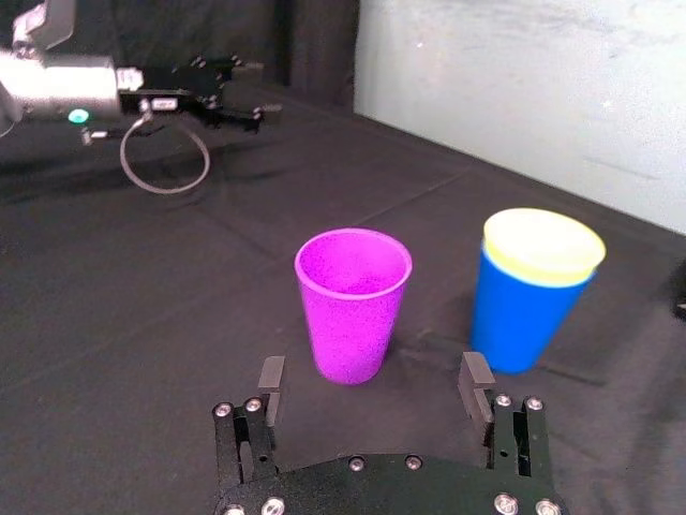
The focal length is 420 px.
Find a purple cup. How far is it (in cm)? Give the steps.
Position in the image: (354, 270)
Endpoints: (319, 370), (365, 228)
Size in pixels = sqrt((365 - 319)^2 + (370 - 228)^2) = 149 px
Real size ≈ 9.4 cm
Distance = focal length * real size / size in pixels = 420 * 9.4 / 149 = 26.5 cm
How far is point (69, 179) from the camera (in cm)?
48.2
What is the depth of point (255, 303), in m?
0.325
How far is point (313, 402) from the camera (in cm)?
25.5
